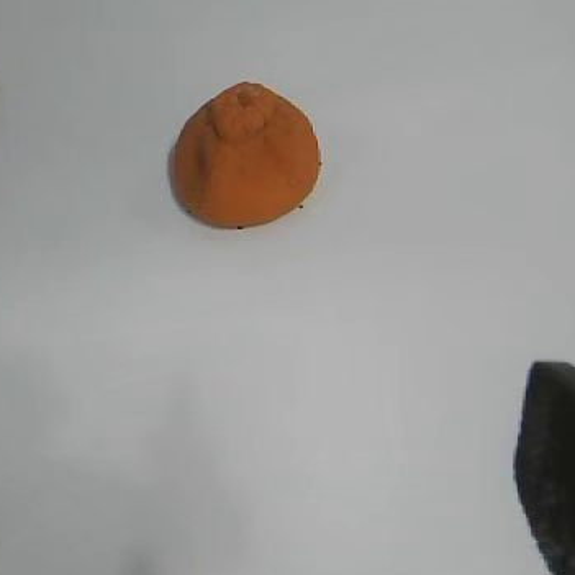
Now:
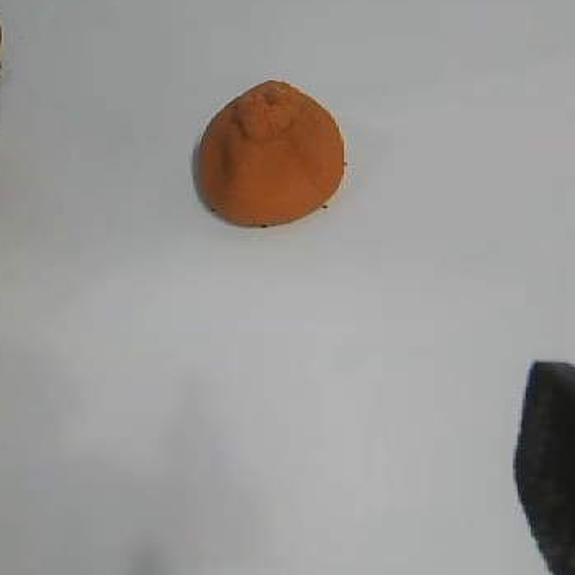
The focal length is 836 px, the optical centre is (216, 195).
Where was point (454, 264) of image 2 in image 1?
[430, 263]
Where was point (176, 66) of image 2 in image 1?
[149, 68]
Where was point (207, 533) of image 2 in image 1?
[187, 539]
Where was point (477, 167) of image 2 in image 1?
[451, 166]
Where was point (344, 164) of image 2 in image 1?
[319, 164]
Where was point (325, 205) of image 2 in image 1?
[301, 205]
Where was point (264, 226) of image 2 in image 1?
[241, 228]
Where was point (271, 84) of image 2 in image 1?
[244, 85]
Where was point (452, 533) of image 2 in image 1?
[433, 532]
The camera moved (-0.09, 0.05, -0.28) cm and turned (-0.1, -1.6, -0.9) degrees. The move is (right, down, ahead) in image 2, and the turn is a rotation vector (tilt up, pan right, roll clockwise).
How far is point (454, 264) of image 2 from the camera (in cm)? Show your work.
In image 1: (430, 263)
Lens distortion: small
Corrected for the turn = (430, 263) rotated by (0.1, 1.6, 0.9) degrees = (454, 266)
Shift in y = 266 − 264 = 2 px, too small to triangulate
Estimated depth ≈ 44.0 cm
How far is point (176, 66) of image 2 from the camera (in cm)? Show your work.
In image 1: (149, 68)
Lens distortion: small
Corrected for the turn = (149, 68) rotated by (0.1, 1.6, 0.9) degrees = (174, 66)
Shift in x = 174 − 176 = -2 px, too small to triangulate
Estimated depth ≈ 57.8 cm
